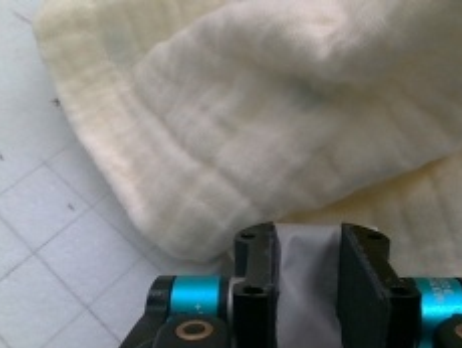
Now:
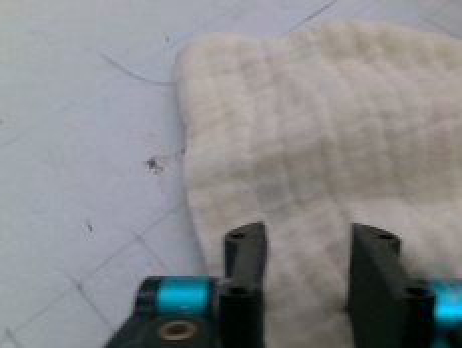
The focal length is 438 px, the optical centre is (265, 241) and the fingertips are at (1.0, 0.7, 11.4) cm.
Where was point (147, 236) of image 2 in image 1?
[53, 161]
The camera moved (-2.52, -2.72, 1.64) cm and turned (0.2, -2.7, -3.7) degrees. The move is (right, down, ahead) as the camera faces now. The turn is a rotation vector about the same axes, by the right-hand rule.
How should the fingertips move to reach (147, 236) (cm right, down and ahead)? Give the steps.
Match in image 1: (53, 161)
Lens distortion: small
Without the rotation = (53, 161) rotated by (-0.2, 2.7, 3.7) degrees = (83, 152)
Parallax in y = 152 − 236 = -84 px
Pixels from centre = 152 − 241 = -89 px
Depth = (focal length × move down − pixels from centre × move ahead) / parallax = (438 × (-2.72) − (-89) × 1.64) / (-84) = (-1191.36 − (-145.96)) / (-84) = -1045.4 / (-84) = 12.4 cm
Right of the camera = (x − centre x) × depth / focal length = (147 − 265) × 12.4 / 438 = -3.3 cm
Down from the camera = (y − centre y) × depth / focal length = (236 − 241) × 12.4 / 438 = -0.1 cm
Offset = (right, down, depth) − fingertips = (-3.3, -0.1, 12.4) − (1.0, 0.7, 11.4) = (-4.3, -0.8, 1.0) cm
Between the fingers? maybe
